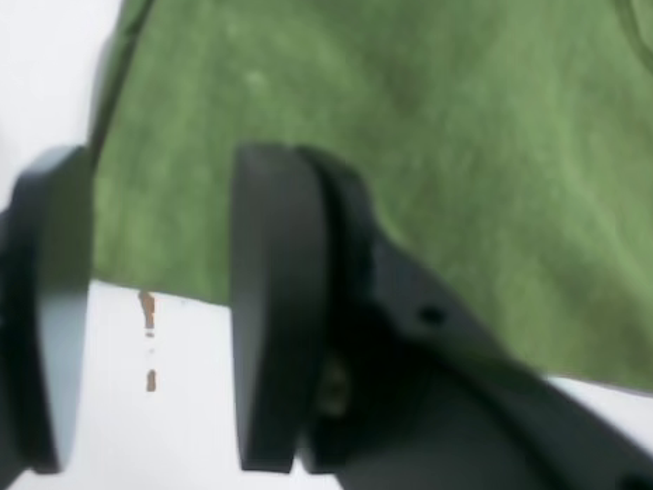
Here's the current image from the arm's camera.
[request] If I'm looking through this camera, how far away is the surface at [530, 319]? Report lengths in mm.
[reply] ~210 millimeters.
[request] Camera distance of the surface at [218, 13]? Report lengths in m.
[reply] ~0.185 meters.
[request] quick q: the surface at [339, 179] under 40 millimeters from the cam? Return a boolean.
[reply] False
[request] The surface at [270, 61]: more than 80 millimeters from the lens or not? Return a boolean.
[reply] True
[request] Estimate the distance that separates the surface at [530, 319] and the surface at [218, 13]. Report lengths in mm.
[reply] ~111 millimeters.
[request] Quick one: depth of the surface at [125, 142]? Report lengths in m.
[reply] ~0.174 meters.
